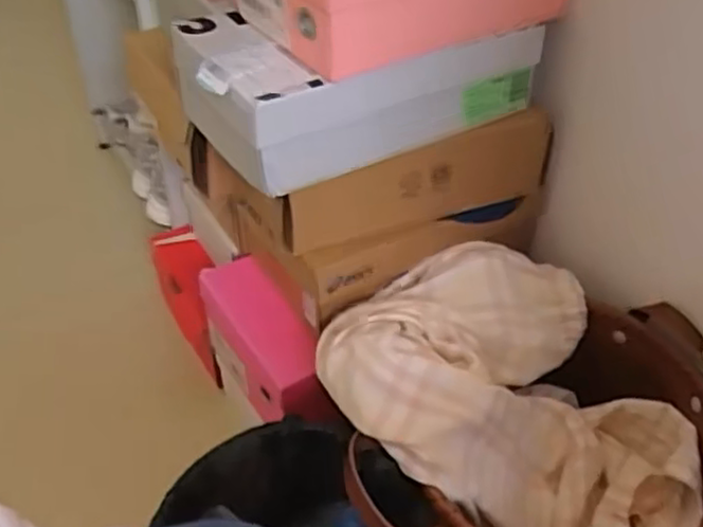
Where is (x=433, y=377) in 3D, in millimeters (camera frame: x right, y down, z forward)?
(70, 96, 622)

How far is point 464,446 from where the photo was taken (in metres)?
0.616

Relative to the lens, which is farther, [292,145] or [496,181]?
[496,181]

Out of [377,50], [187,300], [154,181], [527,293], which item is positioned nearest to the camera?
[377,50]

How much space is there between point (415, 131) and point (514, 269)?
0.190 m

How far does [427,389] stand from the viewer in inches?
24.30

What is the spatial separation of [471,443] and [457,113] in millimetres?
313

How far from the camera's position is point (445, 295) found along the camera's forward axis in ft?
2.369

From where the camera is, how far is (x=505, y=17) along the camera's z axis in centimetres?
66.1

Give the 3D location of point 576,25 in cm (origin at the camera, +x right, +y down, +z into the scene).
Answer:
(22.7, -23.9, 69.7)

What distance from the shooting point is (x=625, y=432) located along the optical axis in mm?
770

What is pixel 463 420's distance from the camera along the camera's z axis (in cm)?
61.5

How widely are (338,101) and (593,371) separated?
42.3 centimetres

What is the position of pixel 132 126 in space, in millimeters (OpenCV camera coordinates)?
(-389, -248, 1330)

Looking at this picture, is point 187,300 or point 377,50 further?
point 187,300

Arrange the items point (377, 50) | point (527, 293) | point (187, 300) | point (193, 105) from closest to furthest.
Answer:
1. point (377, 50)
2. point (193, 105)
3. point (527, 293)
4. point (187, 300)

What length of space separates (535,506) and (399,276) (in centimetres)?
26.1

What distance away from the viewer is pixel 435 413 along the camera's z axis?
0.611 m

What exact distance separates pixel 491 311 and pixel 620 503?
8.85 inches

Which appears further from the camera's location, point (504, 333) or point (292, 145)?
point (504, 333)

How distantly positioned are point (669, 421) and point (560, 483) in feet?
0.438

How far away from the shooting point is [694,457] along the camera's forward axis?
2.233ft

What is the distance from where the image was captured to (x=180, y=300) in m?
1.029
